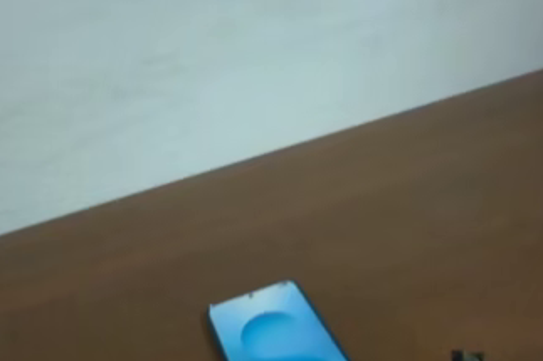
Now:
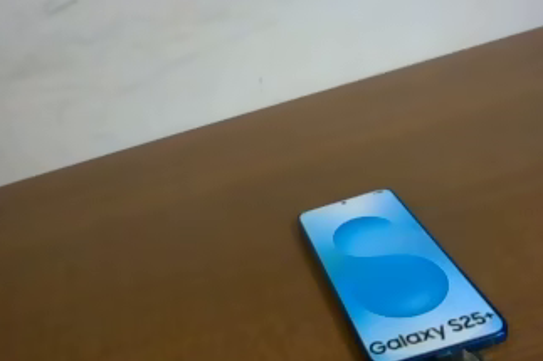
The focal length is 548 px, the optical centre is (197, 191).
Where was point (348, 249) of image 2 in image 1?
[255, 349]
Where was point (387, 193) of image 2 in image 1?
[291, 286]
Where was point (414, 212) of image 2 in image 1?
[316, 308]
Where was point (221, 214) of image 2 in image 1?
[130, 304]
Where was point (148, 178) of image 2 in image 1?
[57, 261]
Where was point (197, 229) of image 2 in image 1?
[107, 322]
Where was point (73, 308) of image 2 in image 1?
out of view
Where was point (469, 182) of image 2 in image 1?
[364, 272]
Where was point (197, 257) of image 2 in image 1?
[107, 357]
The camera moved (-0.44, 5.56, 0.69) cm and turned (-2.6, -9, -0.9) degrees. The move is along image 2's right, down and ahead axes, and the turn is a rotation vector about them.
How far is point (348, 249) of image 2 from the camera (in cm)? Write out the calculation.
Match in image 1: (255, 349)
Lens distortion: small
Corrected for the turn = (255, 349) rotated by (2.6, 9, 0.9) degrees = (341, 328)
Shift in y = 328 − 249 = 79 px
Pixels from centre = 328 − 191 = 137 px
Depth = (focal length × move down − pixels from centre × move ahead) ÷ shift = (548 × 5.56 − 137 × 0.69) ÷ 79 = (3046.88 − 94.53) ÷ 79 = 2952.35 ÷ 79 = 37.4 cm
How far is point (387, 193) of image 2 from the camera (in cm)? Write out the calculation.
Match in image 1: (291, 286)
Lens distortion: small
Corrected for the turn = (291, 286) rotated by (2.6, 9, 0.9) degrees = (380, 266)
Shift in y = 266 − 193 = 73 px
Pixels from centre = 266 − 191 = 75 px
Depth = (focal length × move down − pixels from centre × move ahead) ÷ shift = (548 × 5.56 − 75 × 0.69) ÷ 73 = (3046.88 − 51.75) ÷ 73 = 2995.13 ÷ 73 = 41.0 cm
